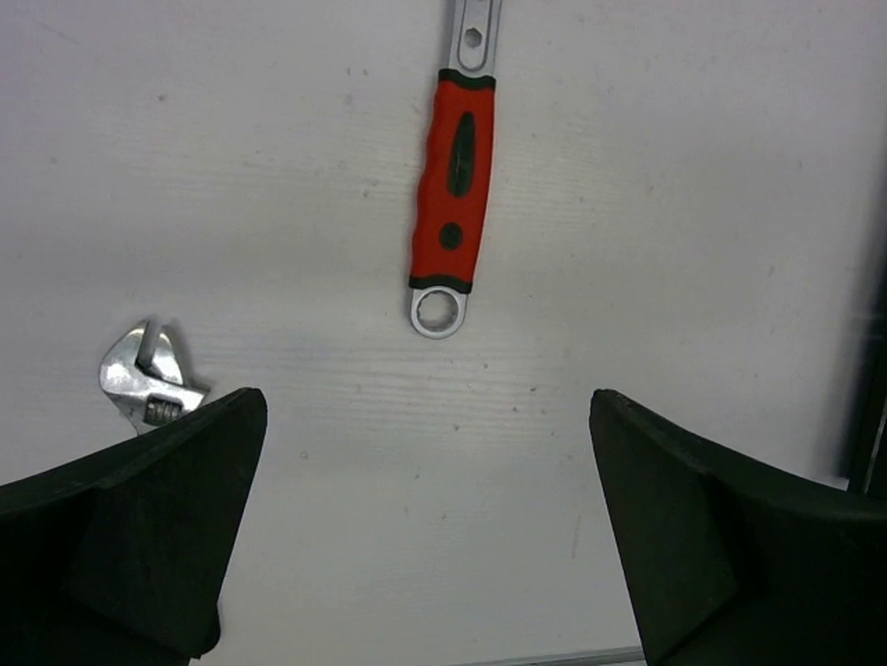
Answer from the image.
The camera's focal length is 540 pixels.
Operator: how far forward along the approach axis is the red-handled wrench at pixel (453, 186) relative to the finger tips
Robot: Roughly 14.7 centimetres.
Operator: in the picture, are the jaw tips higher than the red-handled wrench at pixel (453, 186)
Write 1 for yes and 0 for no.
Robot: 0.
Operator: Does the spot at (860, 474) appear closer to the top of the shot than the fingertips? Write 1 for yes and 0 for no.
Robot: 0.
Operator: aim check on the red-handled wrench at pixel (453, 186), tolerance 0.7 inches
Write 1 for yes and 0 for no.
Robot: 0
